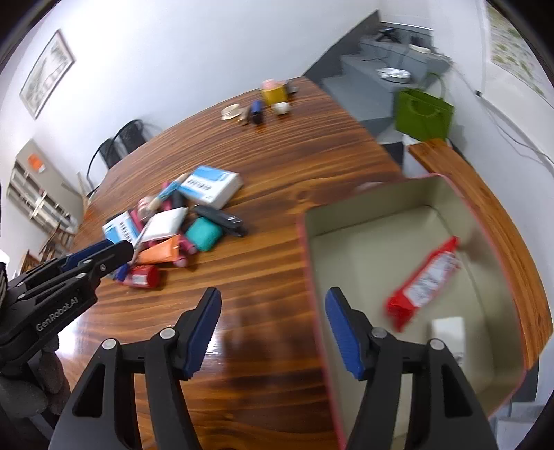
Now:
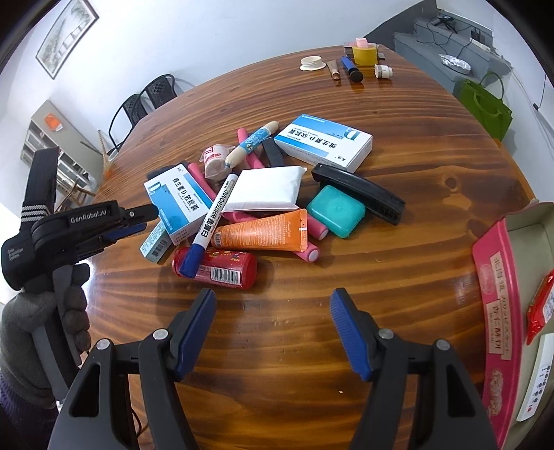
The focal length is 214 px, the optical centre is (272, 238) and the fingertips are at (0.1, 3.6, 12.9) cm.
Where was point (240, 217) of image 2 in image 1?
[153, 244]
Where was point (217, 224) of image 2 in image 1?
[139, 249]
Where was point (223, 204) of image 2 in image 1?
[142, 237]
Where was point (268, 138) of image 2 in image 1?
[177, 187]
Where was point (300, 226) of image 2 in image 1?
[174, 246]
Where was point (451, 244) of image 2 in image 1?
[289, 244]
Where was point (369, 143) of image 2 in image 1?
[235, 180]
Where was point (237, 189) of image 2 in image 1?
[149, 227]
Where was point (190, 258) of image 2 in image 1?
[122, 270]
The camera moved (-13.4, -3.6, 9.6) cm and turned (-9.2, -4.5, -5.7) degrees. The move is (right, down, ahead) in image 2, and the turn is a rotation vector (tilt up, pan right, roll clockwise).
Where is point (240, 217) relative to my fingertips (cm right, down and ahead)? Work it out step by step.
In image 1: (153, 244)
Lens distortion: too large to triangulate
Depth by eye ≈ 23.0 cm
Right of the camera ≈ -3.6 cm
Down from the camera ≈ -2.3 cm
Offset = (right, down, depth) − fingertips = (-3.6, -2.3, 23.0) − (0.1, 3.6, 12.9) = (-3.7, -5.9, 10.1) cm
Between the fingers? no
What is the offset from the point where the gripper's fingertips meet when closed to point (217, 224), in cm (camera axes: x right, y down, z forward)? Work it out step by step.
In image 1: (139, 249)
Lens distortion: too large to triangulate
Depth by eye ≈ 21.8 cm
Right of the camera ≈ -5.8 cm
Down from the camera ≈ -1.5 cm
Offset = (right, down, depth) − fingertips = (-5.8, -1.5, 21.8) − (0.1, 3.6, 12.9) = (-5.9, -5.1, 8.9) cm
Between the fingers? no
